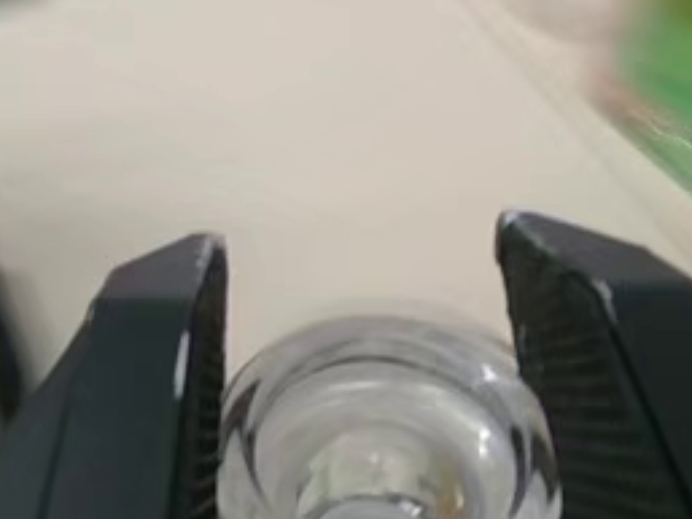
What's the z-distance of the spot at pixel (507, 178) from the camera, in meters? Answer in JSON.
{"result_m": 0.453}
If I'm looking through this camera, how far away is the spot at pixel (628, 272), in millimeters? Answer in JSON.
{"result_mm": 79}
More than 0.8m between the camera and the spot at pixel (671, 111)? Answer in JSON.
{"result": false}
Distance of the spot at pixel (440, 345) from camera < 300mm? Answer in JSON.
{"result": true}
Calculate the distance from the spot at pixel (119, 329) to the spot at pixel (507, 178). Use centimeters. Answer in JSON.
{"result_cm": 39.1}
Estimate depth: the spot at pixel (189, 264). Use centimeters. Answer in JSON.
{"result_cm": 8.2}
